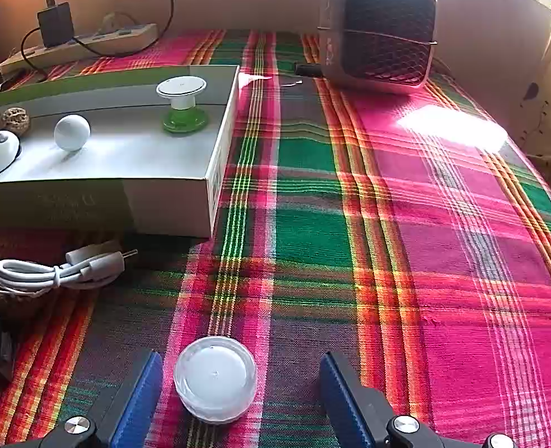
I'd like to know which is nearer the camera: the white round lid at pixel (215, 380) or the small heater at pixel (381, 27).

the white round lid

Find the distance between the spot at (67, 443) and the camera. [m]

around 0.055m

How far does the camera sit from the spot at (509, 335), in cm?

around 13.7cm

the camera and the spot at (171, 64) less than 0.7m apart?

yes

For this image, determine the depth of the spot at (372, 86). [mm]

around 315mm

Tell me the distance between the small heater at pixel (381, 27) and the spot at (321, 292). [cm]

around 25.8cm

